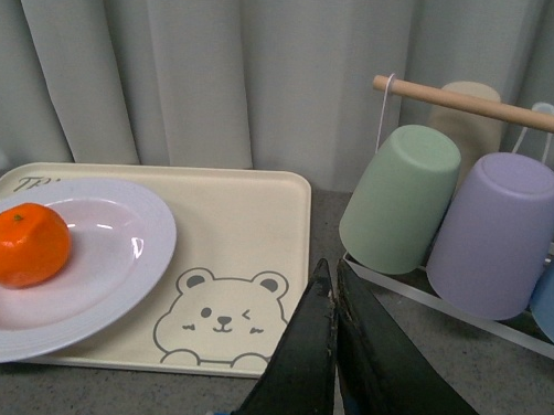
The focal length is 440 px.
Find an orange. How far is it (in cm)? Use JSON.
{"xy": [23, 244], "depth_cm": 37.9}
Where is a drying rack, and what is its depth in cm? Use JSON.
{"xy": [521, 329], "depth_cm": 37.6}
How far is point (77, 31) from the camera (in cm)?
44.8
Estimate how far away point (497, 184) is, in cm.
28.1
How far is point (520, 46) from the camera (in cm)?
43.6
